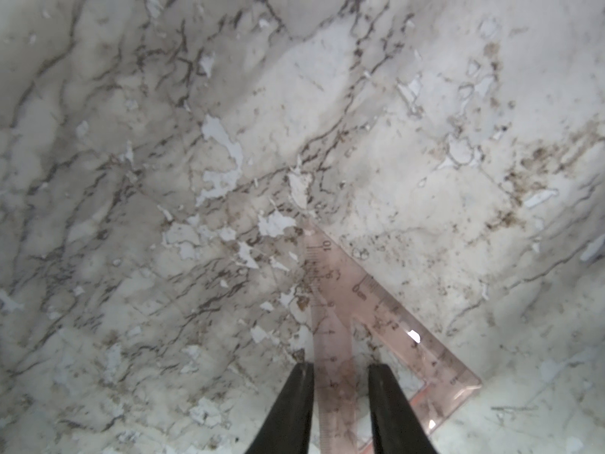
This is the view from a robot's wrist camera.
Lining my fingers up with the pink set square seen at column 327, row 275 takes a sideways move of 4 millimetres to the left.
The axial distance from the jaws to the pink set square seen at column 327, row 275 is 14 millimetres.
